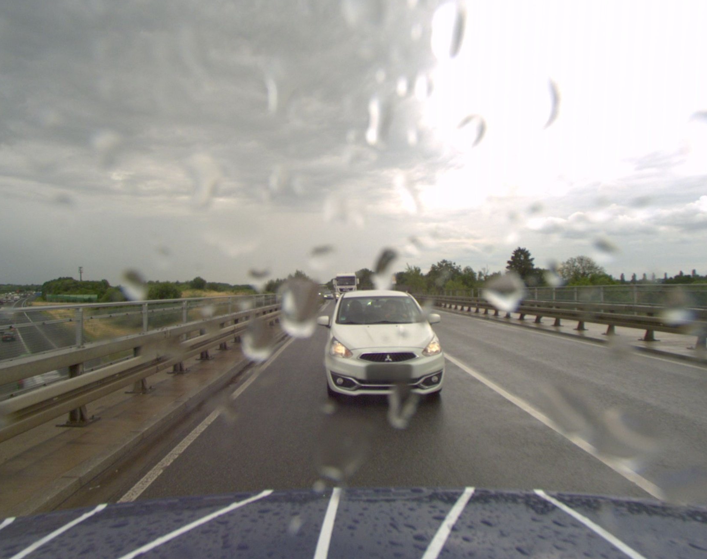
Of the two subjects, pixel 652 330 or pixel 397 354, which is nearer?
pixel 397 354

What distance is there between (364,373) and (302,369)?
10.4 feet

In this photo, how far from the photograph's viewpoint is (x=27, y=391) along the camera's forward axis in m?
3.41

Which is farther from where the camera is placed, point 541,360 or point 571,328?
point 571,328

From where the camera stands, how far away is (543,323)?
15.7 m

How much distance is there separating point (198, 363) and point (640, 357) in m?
9.23

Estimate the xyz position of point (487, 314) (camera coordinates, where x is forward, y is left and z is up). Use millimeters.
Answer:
(19993, -6686, -1791)

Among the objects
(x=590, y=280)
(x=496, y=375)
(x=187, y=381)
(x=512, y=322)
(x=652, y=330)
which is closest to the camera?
(x=187, y=381)

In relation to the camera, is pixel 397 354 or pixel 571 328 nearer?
pixel 397 354

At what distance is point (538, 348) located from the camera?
10.00 m

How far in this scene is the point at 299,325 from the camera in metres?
18.3

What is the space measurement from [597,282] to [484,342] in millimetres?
64435

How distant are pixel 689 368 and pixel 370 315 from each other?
591 centimetres

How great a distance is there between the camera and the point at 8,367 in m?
4.48

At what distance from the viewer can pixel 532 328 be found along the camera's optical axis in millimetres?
14017

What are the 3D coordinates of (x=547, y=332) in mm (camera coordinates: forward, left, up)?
(12648, -6118, -1708)

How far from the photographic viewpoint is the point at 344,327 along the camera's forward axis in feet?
23.1

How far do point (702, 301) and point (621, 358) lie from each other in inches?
1700

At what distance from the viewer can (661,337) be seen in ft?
28.8

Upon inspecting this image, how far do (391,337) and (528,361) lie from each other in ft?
14.1

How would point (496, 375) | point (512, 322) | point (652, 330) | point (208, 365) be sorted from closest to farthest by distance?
point (496, 375)
point (208, 365)
point (652, 330)
point (512, 322)

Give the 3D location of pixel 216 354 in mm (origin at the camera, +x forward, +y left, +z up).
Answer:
(9380, 3348, -1816)

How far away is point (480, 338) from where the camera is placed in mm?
12132
